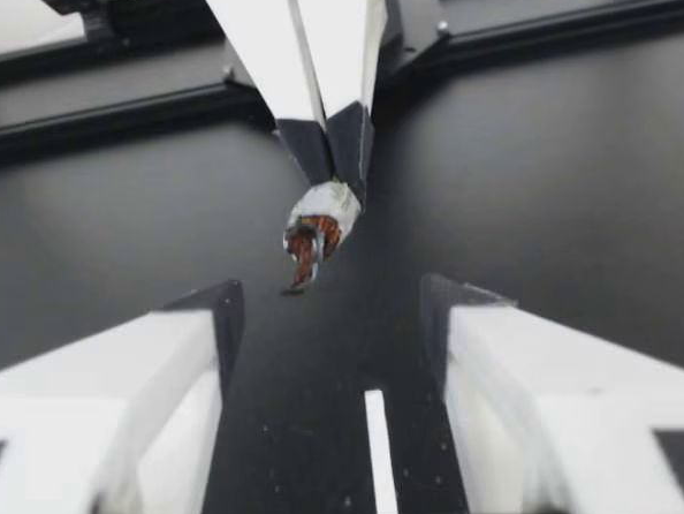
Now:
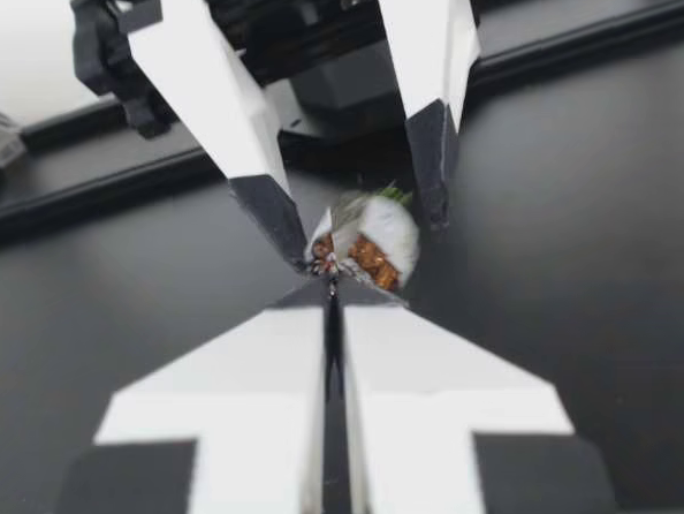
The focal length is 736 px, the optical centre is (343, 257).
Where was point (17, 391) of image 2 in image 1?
out of view
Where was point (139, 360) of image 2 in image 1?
[80, 301]
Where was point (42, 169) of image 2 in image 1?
out of view
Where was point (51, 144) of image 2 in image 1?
[6, 79]
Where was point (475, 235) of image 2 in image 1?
[425, 207]
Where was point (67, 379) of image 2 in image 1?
[3, 315]
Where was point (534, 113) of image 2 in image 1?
[495, 95]
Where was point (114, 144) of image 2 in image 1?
[72, 85]
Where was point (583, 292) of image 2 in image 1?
[523, 270]
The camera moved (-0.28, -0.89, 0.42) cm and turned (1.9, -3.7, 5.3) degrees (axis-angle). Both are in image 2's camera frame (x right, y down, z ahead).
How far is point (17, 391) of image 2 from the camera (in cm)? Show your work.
Same point in image 1: out of view, so can't triangulate
Estimated depth ≈ 50.9 cm
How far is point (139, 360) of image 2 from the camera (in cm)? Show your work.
Same point in image 1: (80, 301)
Lens distortion: small
Without the rotation = (80, 301) rotated by (-1.9, 3.7, -5.3) degrees = (138, 346)
Shift in y = 346 − 360 = -14 px
Pixels from centre = 346 − 257 = 89 px
Depth = (focal length × move down − pixels from centre × move ahead) / shift = (736 × (-0.89) − 89 × 0.42) / (-14) = (-655.04 − 37.38) / (-14) = -692.42 / (-14) = 49.5 cm
